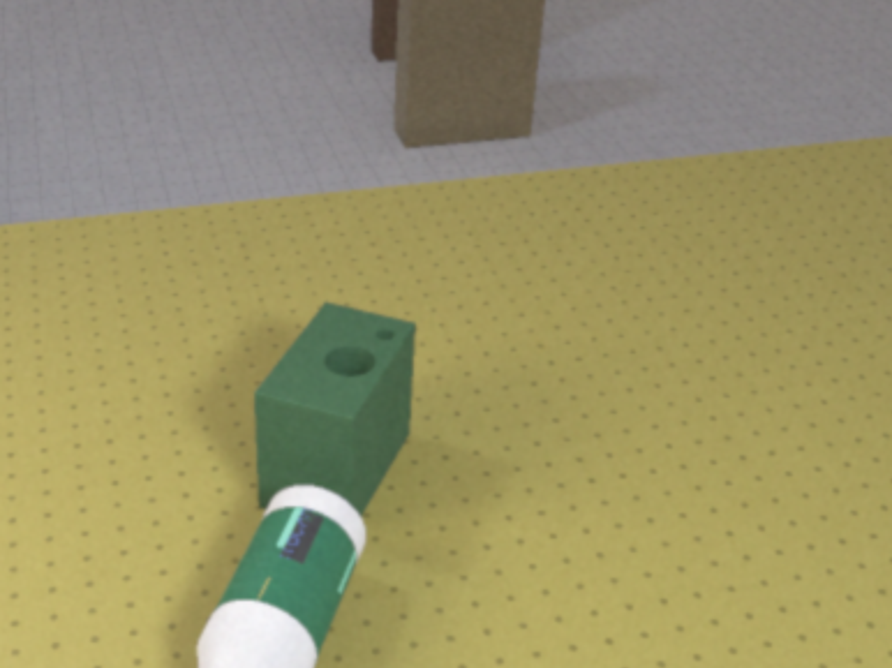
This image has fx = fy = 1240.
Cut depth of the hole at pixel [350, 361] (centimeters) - 1.5 centimeters
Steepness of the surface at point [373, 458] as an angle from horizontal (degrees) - 90°
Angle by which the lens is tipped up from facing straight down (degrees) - 56°
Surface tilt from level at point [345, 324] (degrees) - 0°
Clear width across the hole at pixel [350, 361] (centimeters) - 2.7 centimeters
